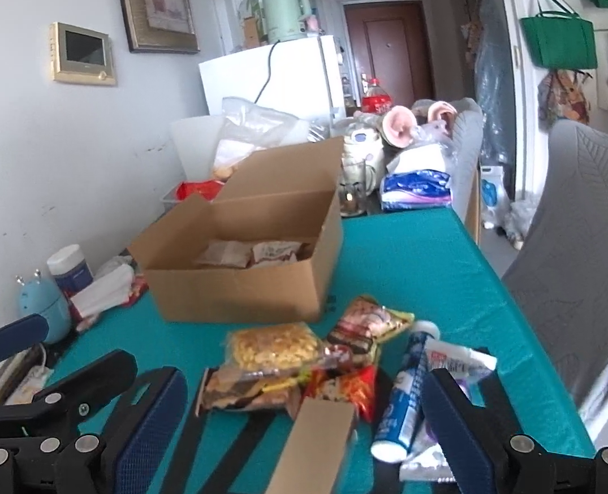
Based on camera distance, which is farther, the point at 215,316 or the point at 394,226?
the point at 394,226

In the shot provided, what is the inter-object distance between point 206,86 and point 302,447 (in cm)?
127.9

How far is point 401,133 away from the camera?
2.374ft

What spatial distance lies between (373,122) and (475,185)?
534 millimetres

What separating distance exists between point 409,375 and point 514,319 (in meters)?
0.16

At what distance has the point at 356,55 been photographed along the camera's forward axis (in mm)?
3537

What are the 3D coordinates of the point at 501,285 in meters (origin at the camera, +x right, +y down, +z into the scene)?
(0.256, 0.045, 0.397)

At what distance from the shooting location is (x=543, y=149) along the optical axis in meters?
1.69

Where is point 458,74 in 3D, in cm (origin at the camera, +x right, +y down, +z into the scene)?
(145.8, -167.2, 280.8)

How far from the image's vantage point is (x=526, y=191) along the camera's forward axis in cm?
181.5

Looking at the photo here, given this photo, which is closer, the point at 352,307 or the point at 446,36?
the point at 352,307

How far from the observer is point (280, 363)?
0.968 feet

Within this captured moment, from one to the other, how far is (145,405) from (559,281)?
617 mm

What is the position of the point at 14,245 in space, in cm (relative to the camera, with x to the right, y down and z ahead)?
(-52.5, -1.5, 47.2)

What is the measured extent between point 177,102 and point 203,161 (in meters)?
0.46

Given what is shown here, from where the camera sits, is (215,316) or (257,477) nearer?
(257,477)

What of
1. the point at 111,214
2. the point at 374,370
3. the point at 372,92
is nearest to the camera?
the point at 374,370

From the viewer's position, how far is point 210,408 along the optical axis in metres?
0.29

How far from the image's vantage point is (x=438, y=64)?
3223 millimetres

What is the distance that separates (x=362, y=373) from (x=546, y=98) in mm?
2076

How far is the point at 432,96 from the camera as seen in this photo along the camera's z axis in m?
3.60

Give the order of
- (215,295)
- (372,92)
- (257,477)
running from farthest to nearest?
(372,92) > (215,295) > (257,477)

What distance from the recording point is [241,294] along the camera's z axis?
0.40 m
